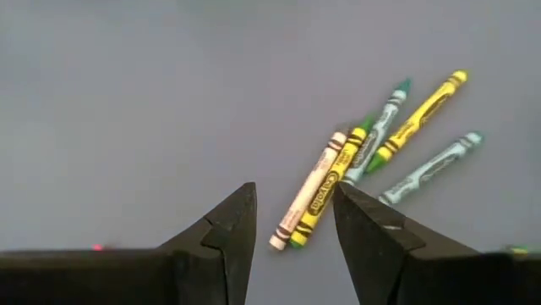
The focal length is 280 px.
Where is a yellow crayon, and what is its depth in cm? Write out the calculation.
Location: (305, 227)
Opposite edges: (293, 247), (367, 117)
Span in pixels = sqrt((367 - 293)**2 + (247 - 117)**2) = 150 px
True span ~ 9.1 cm
Depth = focal length * true span / span in pixels = 280 * 9.1 / 150 = 17.0 cm
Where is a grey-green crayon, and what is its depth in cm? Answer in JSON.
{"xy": [470, 141], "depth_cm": 16.3}
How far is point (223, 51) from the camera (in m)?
0.201
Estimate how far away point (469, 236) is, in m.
0.150
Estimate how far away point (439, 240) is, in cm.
6.3
